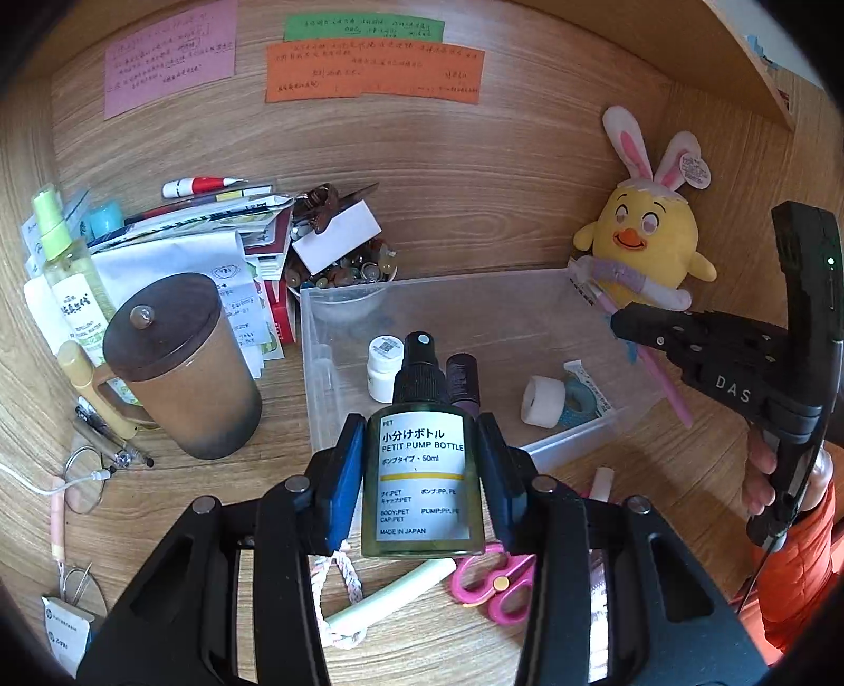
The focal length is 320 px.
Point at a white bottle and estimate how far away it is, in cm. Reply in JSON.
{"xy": [385, 351], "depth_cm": 22.5}
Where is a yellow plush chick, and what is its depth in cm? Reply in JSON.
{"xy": [646, 227], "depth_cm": 30.2}
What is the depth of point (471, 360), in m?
0.258
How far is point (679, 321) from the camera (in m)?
0.150
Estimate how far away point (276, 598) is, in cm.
4.0
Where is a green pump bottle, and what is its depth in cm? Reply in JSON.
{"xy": [420, 477], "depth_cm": 8.8}
